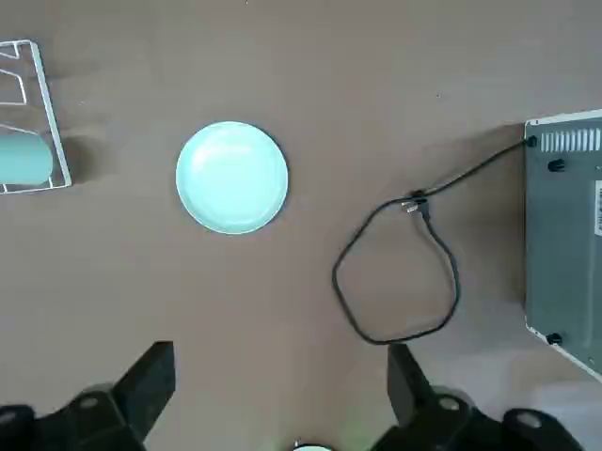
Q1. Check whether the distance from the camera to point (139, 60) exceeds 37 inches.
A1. No.

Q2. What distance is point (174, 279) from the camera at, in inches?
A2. Maybe 25.9 inches.

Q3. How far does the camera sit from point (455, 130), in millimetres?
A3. About 608 millimetres from the camera.

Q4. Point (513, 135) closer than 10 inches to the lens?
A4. No.

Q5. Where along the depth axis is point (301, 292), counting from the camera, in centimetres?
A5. That's 66.5 centimetres.

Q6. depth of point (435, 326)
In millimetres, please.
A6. Looks like 682 millimetres.

